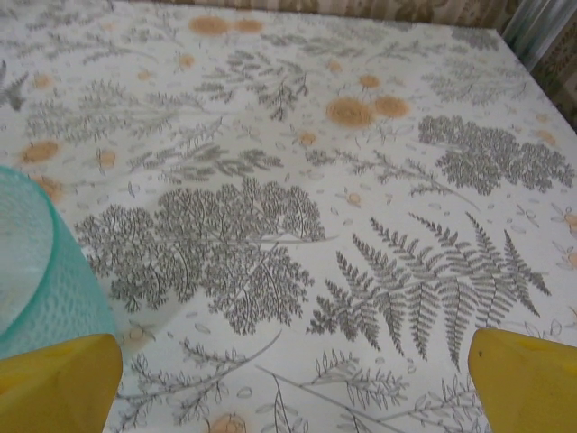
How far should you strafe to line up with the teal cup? Left by 2.7 inches
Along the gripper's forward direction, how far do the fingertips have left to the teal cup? 0.4 inches
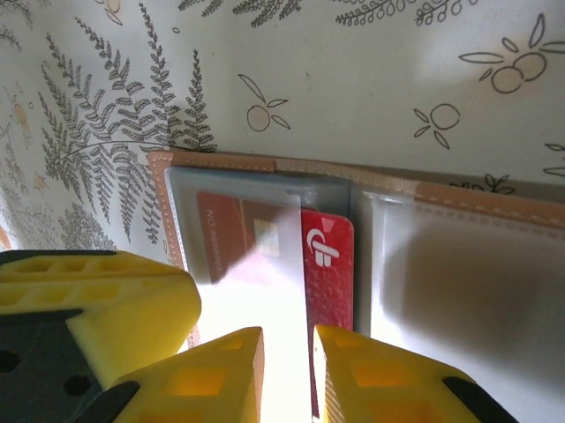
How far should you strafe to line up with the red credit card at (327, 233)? Right by 0.4 inches
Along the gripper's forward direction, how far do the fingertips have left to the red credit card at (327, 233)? 0.3 inches
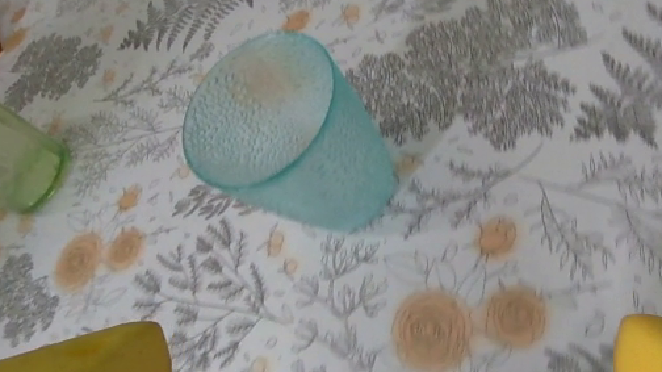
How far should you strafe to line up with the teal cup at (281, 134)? Left by 2.3 inches
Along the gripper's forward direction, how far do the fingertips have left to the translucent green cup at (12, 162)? 10.0 inches
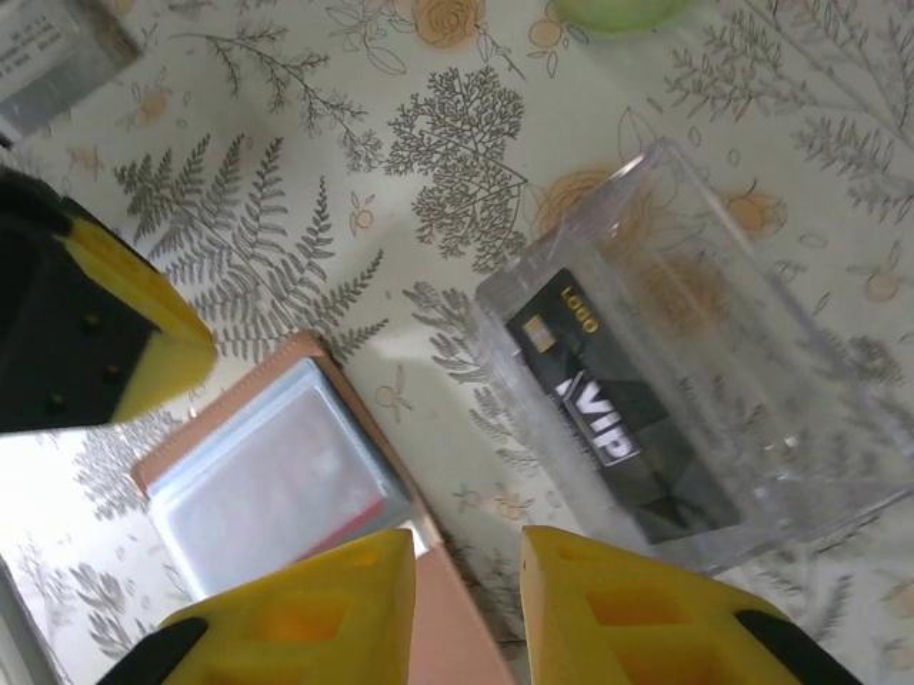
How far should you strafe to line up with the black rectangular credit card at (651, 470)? Right by 2.2 inches
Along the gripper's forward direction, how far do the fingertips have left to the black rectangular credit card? 2.4 inches
